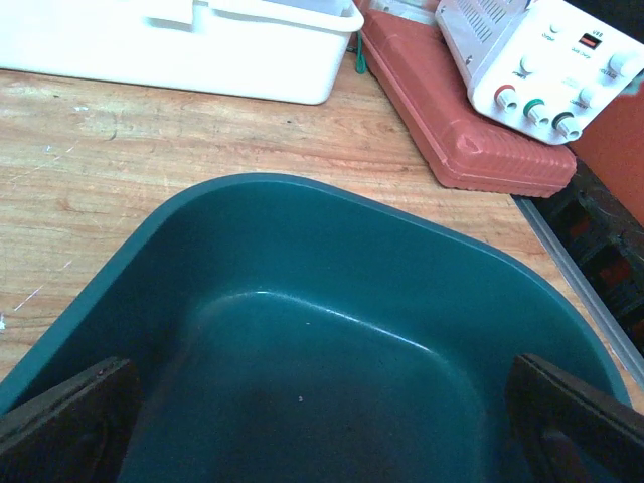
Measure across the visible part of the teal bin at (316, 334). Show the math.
Actual span ≈ 16.8 cm
Edge pixels: (50, 328), (589, 328)
Span in pixels = 589 − 50 = 539 px
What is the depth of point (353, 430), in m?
0.158
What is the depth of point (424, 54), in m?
0.341
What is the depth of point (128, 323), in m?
0.120
